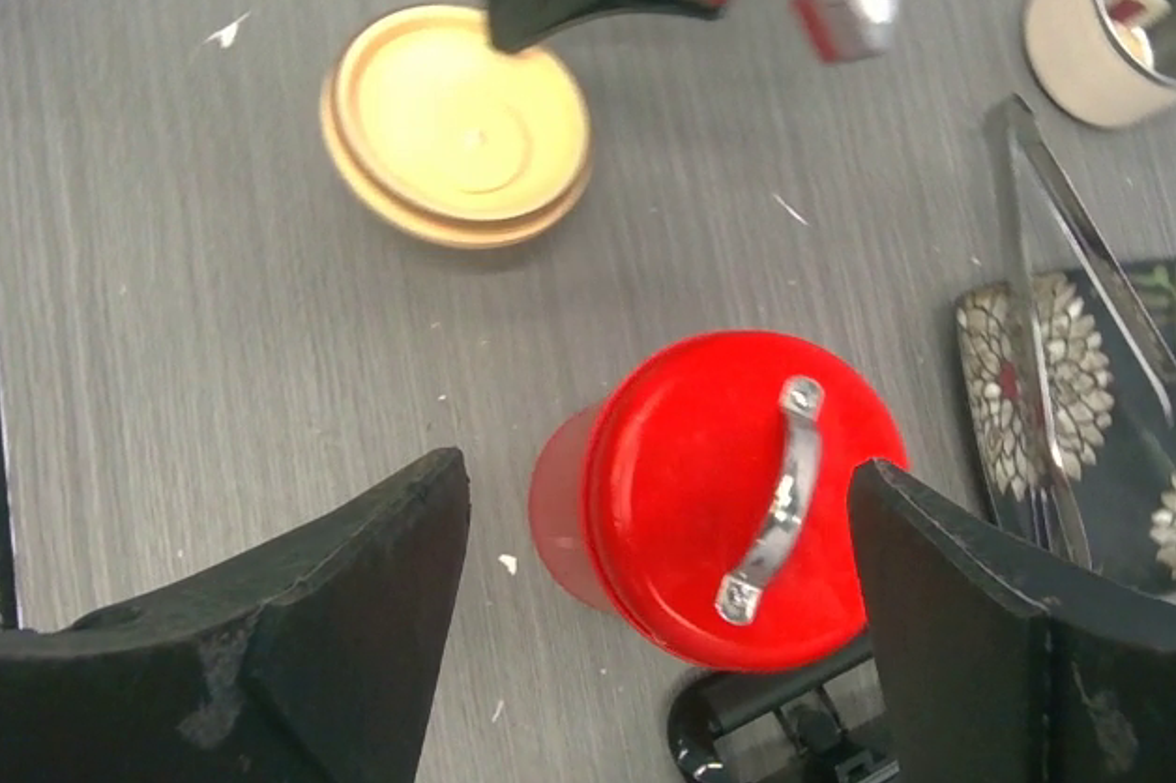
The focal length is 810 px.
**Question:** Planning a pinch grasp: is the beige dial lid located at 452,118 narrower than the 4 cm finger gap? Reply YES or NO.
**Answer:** NO.

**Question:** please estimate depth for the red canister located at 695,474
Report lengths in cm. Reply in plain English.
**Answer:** Looking through the camera, the red canister located at 695,474 is about 24.3 cm away.

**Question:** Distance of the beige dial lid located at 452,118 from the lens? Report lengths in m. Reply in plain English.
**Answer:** The z-distance from the camera to the beige dial lid located at 452,118 is 0.350 m.

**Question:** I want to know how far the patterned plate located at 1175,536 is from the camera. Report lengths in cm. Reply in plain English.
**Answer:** The z-distance from the camera to the patterned plate located at 1175,536 is 48.3 cm.

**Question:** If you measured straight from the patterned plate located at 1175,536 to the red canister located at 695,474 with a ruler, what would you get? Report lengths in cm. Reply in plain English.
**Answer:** Straight-line distance, the patterned plate located at 1175,536 to the red canister located at 695,474: 38.7 cm.

